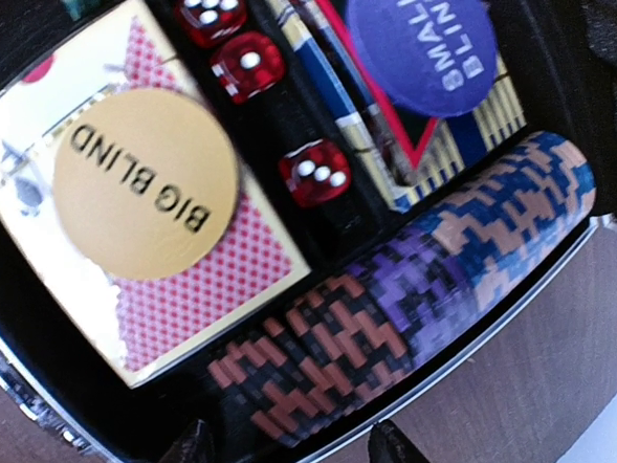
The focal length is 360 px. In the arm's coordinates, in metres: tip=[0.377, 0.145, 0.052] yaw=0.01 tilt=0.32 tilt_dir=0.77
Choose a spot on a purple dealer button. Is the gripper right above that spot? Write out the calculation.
Purple dealer button: at (426, 51)
Spot straight below the gripper: (293, 439)
Gap right in the picture ≈ 0.036 m
Gap up in the picture ≈ 0.105 m
Picture right, in the arm's axes = (cos(yaw), sin(yaw)) = (cos(0.01), sin(0.01)) = (1.000, 0.010)
Picture up, in the arm's axes = (-sin(yaw), cos(yaw)) = (-0.010, 1.000)
Move = gap right × picture right + gap up × picture up = 0.036 × (1.000, 0.010) + 0.105 × (-0.010, 1.000) = (0.035, 0.105) m
Target = tip + move = (0.377, 0.145) + (0.035, 0.105) = (0.412, 0.250) m
Distance to move = √(0.035² + 0.105²) = 0.111 m
Lined up (within 0.02 m)? 0.111 ≥ 0.02, so no
